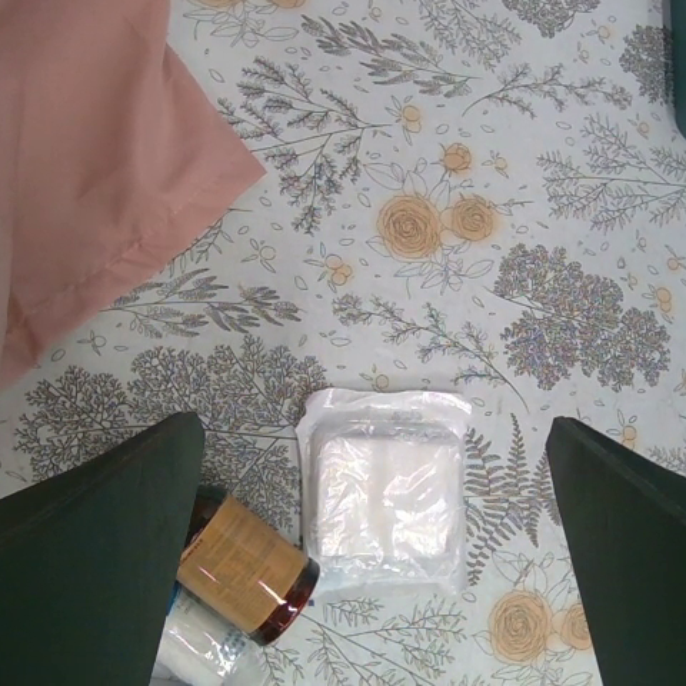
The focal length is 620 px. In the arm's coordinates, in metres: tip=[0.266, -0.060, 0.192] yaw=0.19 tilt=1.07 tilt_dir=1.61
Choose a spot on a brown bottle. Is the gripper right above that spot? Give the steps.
Brown bottle: at (250, 575)
Spot straight below the gripper: (285, 442)
Error right in the picture ≈ -0.018 m
Error up in the picture ≈ -0.059 m
Picture right, in the arm's axes = (cos(yaw), sin(yaw)) = (cos(0.19), sin(0.19)) = (0.982, 0.189)
Picture up, in the arm's axes = (-sin(yaw), cos(yaw)) = (-0.189, 0.982)
Move = error right * picture right + error up * picture up = -0.018 * (0.982, 0.189) + (-0.059) * (-0.189, 0.982) = (-0.007, -0.061) m
Goal = tip + move = (0.266, -0.060) + (-0.007, -0.061) = (0.259, -0.121) m
Length of the move = sqrt((-0.007)^2 + (-0.061)^2) = 0.061 m
Lined up (within 0.02 m)? 0.061 >= 0.02, so no
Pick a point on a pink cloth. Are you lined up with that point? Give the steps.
Pink cloth: at (15, 157)
Spot straight below the gripper: (285, 442)
Error right in the picture ≈ -0.133 m
Error up in the picture ≈ 0.127 m
Picture right, in the arm's axes = (cos(yaw), sin(yaw)) = (cos(0.19), sin(0.19)) = (0.982, 0.189)
Picture up, in the arm's axes = (-sin(yaw), cos(yaw)) = (-0.189, 0.982)
Move = error right * picture right + error up * picture up = -0.133 * (0.982, 0.189) + 0.127 * (-0.189, 0.982) = (-0.155, 0.100) m
Goal = tip + move = (0.266, -0.060) + (-0.155, 0.100) = (0.111, 0.040) m
Length of the move = sqrt((-0.155)^2 + 0.100^2) = 0.184 m
Lined up (within 0.02 m)? 0.184 >= 0.02, so no
